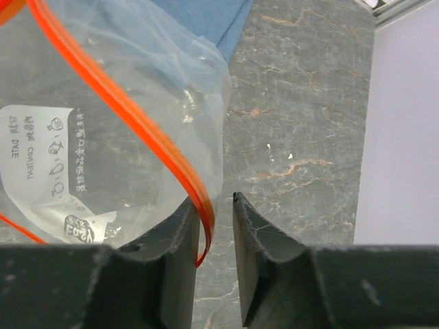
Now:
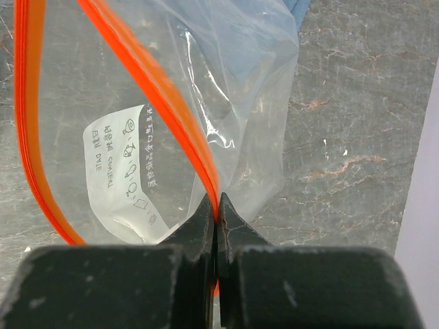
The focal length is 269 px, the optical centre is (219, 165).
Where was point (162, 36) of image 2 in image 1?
[107, 53]
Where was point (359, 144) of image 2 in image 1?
[304, 148]
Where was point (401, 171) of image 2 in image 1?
[349, 174]
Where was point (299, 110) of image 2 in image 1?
[241, 117]
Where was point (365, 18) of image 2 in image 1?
[297, 41]
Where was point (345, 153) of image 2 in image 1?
[290, 156]
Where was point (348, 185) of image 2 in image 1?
[296, 186]
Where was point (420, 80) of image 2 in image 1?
[356, 93]
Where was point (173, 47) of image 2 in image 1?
[118, 62]
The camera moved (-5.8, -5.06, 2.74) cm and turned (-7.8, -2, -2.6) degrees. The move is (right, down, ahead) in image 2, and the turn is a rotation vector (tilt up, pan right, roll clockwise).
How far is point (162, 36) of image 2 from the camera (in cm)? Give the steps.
Match in image 1: (107, 53)
Lens distortion: small
Without the rotation = (107, 53) rotated by (7.8, 2, 2.6) degrees = (117, 4)
Disparity in x = 117 - 162 = -45 px
Pixels from centre = 117 - 219 = -102 px
Depth = (focal length * move right - pixels from centre * move ahead) / disparity = (269 * (-5.8) - (-102) * 2.74) / (-45) = (-1560.2 - (-279.48)) / (-45) = -1280.72 / (-45) = 28.5 cm
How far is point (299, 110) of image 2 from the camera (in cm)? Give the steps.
Match in image 1: (241, 117)
Lens distortion: small
Without the rotation = (241, 117) rotated by (7.8, 2, 2.6) degrees = (255, 79)
Disparity in x = 255 - 299 = -44 px
Pixels from centre = 255 - 219 = 36 px
Depth = (focal length * move right - pixels from centre * move ahead) / disparity = (269 * (-5.8) - 36 * 2.74) / (-44) = (-1560.2 - 98.64) / (-44) = -1658.84 / (-44) = 37.7 cm
